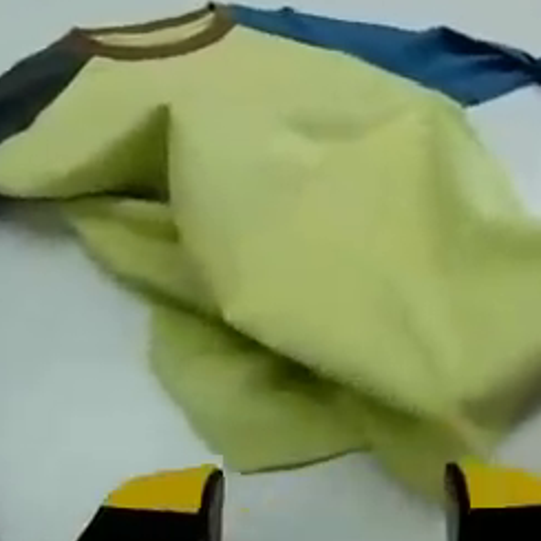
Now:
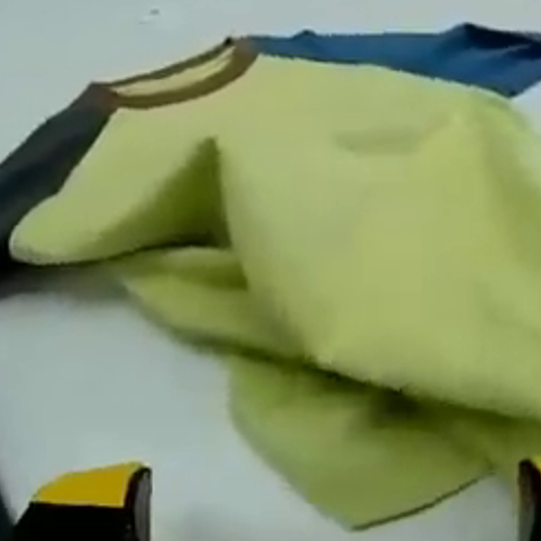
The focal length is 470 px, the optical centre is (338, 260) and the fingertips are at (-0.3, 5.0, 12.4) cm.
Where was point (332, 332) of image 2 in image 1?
[237, 295]
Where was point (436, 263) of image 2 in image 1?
[353, 250]
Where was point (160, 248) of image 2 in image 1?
[111, 195]
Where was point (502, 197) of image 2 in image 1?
[432, 201]
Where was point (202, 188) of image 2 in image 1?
[157, 146]
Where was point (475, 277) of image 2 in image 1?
[386, 271]
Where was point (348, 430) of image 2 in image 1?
[250, 388]
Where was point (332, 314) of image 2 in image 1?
[241, 280]
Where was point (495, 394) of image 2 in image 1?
[378, 380]
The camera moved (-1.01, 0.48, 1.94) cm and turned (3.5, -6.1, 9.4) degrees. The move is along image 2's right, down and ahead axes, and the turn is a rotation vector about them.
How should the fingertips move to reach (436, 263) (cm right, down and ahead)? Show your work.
In image 1: (353, 250)
Lens distortion: small
With the camera's turn undone = (353, 250) rotated by (-3.5, 6.1, -9.4) degrees = (404, 272)
Disparity in x = 404 - 436 = -32 px
Pixels from centre = 404 - 338 = 66 px
Depth = (focal length × move right - pixels from centre × move ahead) / disparity = (470 × (-1.01) - 66 × 1.94) / (-32) = (-474.7 - 128.04) / (-32) = -602.74 / (-32) = 18.8 cm
Right of the camera = (x - centre x) × depth / focal length = (436 - 338) × 18.8 / 470 = 3.9 cm
Down from the camera = (y - centre y) × depth / focal length = (263 - 260) × 18.8 / 470 = 0.1 cm
From the fingertips = (right, down, depth) - fingertips = (3.9, 0.1, 18.8) - (-0.3, 5.0, 12.4) = (4.2, -4.9, 6.4) cm
Between the fingers? no
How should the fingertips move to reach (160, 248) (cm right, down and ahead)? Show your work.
In image 1: (111, 195)
Lens distortion: too large to triangulate
Depth by eye ≈ 19.7 cm
Right of the camera ≈ -7.9 cm
Down from the camera ≈ -0.5 cm
From the fingertips = (right, down, depth) - fingertips = (-7.9, -0.5, 19.7) - (-0.3, 5.0, 12.4) = (-7.6, -5.5, 7.3) cm
Between the fingers? no
